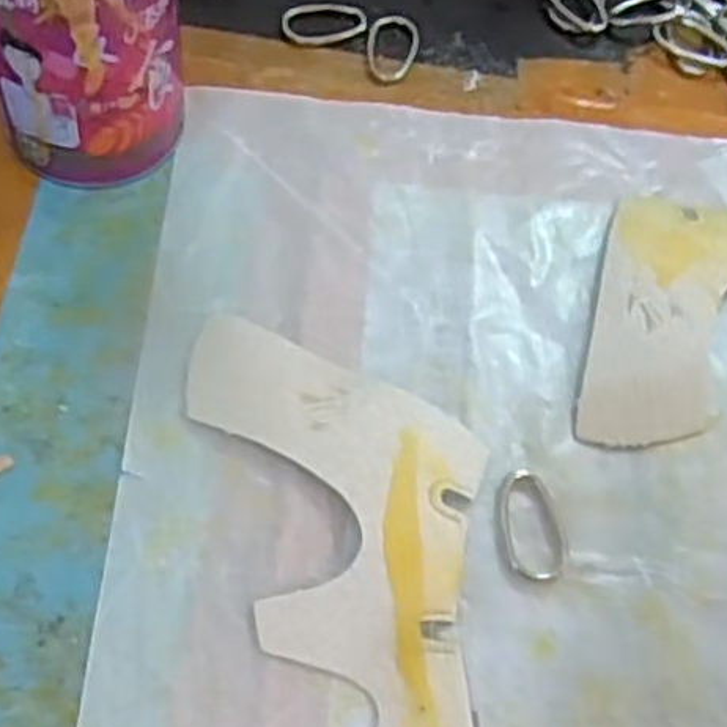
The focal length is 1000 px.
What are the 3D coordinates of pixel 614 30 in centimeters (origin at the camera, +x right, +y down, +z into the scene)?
(10.2, -13.5, 41.4)

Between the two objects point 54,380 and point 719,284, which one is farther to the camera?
point 719,284

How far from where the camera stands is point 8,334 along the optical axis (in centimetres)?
31.7

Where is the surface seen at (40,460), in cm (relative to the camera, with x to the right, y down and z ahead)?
(-9.8, 2.9, 29.7)

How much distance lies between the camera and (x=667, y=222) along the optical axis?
1.180ft

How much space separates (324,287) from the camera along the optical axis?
337 mm

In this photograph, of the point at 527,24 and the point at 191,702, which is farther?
the point at 527,24

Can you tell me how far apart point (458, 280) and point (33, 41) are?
6.06 inches

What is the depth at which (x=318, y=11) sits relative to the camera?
0.396 m

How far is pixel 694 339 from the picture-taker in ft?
1.087

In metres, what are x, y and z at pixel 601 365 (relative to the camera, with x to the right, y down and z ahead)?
(0.077, 0.001, 0.328)

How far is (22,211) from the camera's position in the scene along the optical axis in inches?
13.46

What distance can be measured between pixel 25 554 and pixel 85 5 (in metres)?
0.156

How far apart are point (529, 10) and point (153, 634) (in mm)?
292

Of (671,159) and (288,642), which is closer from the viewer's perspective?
(288,642)

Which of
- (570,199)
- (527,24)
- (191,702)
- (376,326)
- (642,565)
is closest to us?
(191,702)

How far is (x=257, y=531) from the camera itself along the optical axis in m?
0.294

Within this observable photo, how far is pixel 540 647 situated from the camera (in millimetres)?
288

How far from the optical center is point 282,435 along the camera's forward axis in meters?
0.304

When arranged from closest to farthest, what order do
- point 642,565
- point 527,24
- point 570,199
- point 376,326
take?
point 642,565 → point 376,326 → point 570,199 → point 527,24

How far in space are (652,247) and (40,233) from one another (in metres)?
0.209

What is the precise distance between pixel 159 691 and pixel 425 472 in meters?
0.098

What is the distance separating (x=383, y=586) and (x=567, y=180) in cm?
17.0
